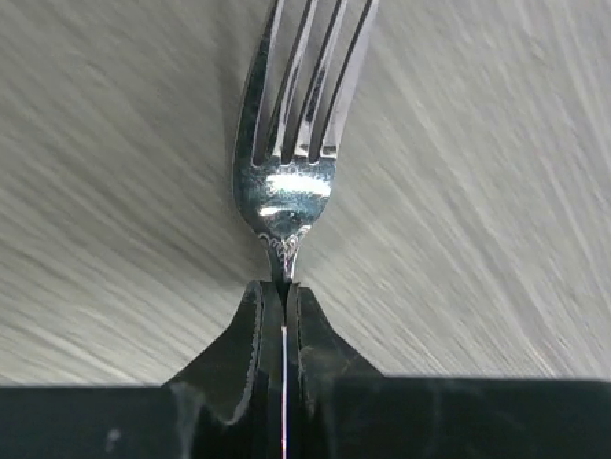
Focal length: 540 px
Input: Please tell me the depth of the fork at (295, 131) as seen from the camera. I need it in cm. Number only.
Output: 13.0
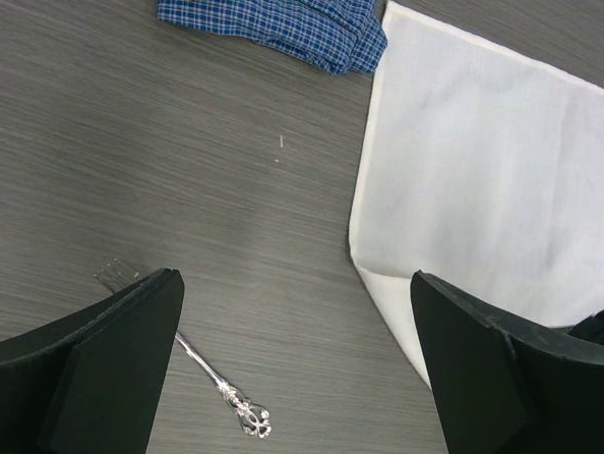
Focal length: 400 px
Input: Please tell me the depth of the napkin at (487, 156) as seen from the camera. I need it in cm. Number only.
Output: 42.4
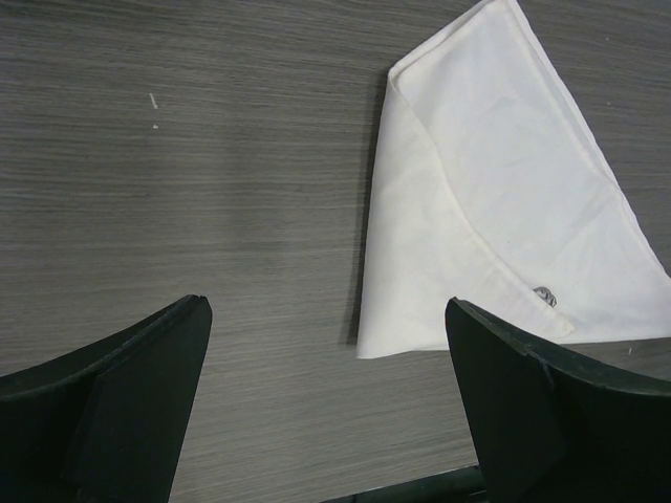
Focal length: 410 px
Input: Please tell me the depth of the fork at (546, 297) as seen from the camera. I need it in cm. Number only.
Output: 42.2
